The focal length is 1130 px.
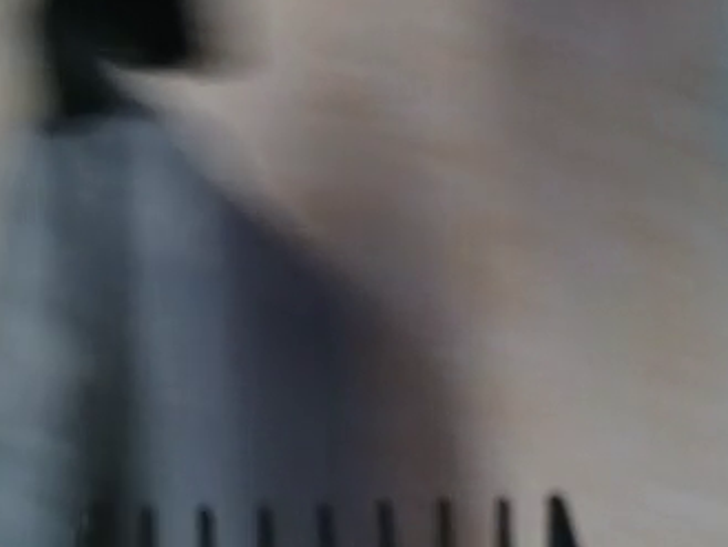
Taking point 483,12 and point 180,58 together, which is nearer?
point 180,58

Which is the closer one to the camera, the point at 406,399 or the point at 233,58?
the point at 406,399

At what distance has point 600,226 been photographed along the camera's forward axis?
32.2 cm

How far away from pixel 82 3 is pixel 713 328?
19.4cm

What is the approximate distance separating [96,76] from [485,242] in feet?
0.442

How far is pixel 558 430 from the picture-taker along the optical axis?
0.307 meters

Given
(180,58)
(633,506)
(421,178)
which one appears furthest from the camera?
(421,178)

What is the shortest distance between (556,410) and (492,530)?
37 millimetres

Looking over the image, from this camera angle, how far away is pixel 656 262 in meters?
0.317

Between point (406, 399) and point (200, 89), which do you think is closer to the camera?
point (406, 399)

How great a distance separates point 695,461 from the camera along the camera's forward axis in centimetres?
29.9

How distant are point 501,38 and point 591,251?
2.92 inches

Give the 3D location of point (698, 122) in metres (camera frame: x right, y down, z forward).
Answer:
(0.099, -0.044, 0.327)

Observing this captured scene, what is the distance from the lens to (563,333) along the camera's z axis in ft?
1.032

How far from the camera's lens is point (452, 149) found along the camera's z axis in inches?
13.22

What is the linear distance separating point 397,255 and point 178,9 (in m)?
0.147

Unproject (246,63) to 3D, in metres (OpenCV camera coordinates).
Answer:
(-0.037, -0.067, 0.355)

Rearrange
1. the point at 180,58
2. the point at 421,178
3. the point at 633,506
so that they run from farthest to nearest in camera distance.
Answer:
the point at 421,178 > the point at 633,506 > the point at 180,58

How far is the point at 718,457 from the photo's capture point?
0.298 meters

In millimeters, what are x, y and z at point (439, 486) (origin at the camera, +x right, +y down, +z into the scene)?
(21, 58, 307)

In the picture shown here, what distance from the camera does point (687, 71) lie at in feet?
1.091

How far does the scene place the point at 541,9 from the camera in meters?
0.345

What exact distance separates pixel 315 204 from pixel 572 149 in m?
0.078
